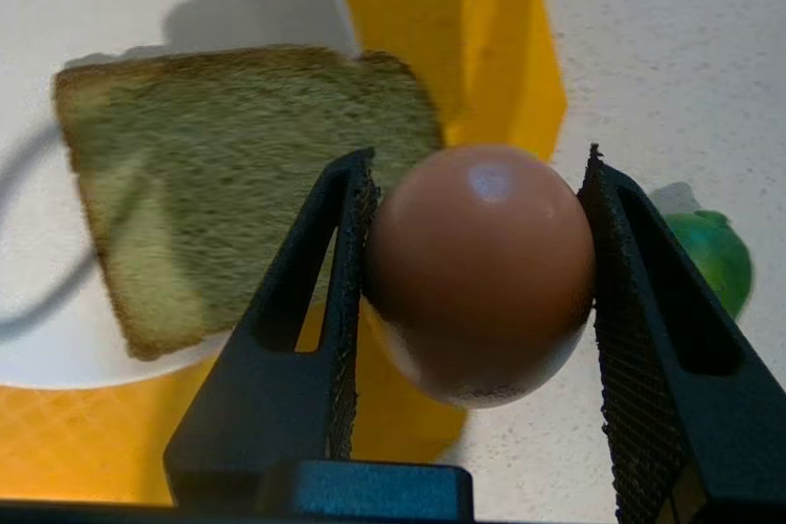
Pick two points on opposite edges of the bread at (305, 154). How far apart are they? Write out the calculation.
Actual size: about 13.1 cm
Opposite edges: (86, 218), (438, 117)
Size in pixels = sqrt((438 - 86)^2 + (218 - 117)^2) = 366 px
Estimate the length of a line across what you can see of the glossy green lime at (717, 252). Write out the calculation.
Actual size: about 5.2 cm
Opposite edges: (690, 212), (748, 297)
Size in pixels = sqrt((748 - 690)^2 + (297 - 212)^2) = 103 px
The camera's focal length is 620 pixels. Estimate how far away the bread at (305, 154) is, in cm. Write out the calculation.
Depth = focal length * actual size / size in pixels = 620 * 13.1 / 366 = 22.2 cm
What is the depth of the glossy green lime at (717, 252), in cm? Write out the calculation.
Depth = focal length * actual size / size in pixels = 620 * 5.2 / 103 = 31.3 cm
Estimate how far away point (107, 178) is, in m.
0.21
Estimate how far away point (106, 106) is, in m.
0.20
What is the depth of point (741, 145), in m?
0.37
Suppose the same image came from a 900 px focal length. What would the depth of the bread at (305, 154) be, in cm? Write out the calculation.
Depth = focal length * actual size / size in pixels = 900 * 13.1 / 366 = 32.2 cm
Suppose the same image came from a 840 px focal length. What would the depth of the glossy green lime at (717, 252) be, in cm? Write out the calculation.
Depth = focal length * actual size / size in pixels = 840 * 5.2 / 103 = 42.4 cm
